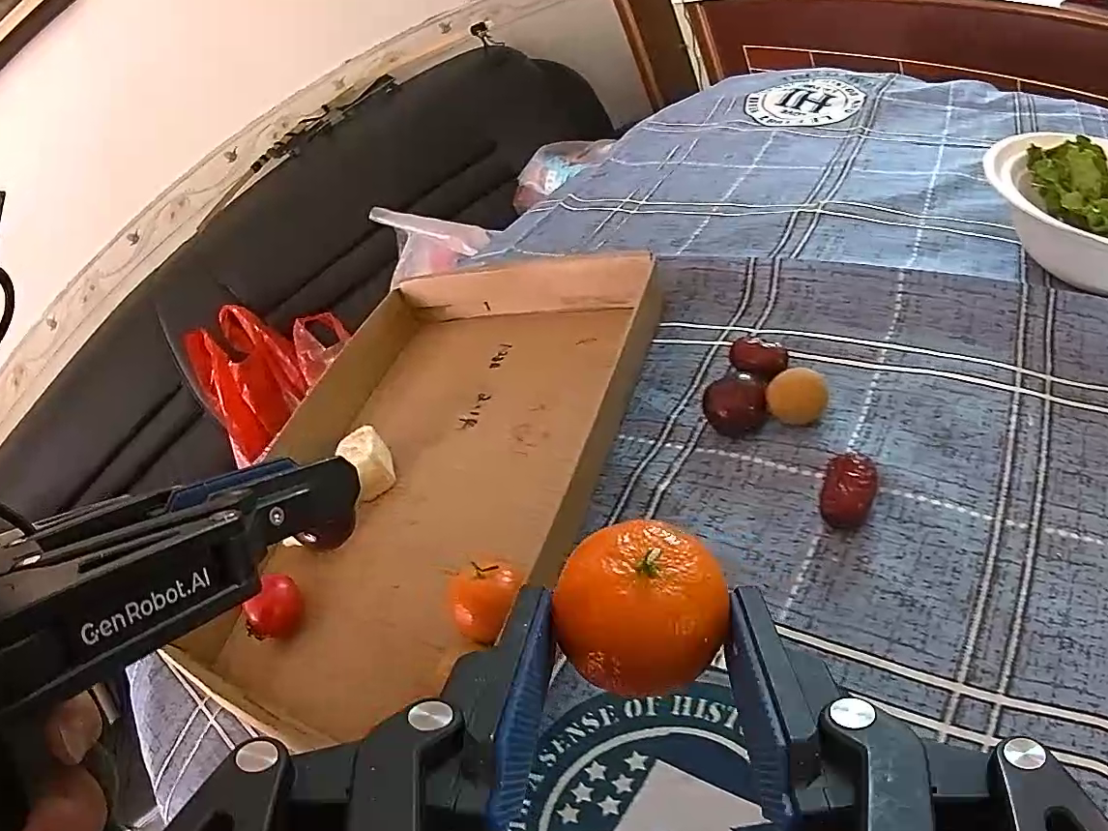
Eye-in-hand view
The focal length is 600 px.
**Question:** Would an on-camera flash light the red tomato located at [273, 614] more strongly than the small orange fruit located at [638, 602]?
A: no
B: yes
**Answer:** A: no

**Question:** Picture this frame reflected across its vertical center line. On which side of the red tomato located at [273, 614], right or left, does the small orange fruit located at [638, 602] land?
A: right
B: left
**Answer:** B: left

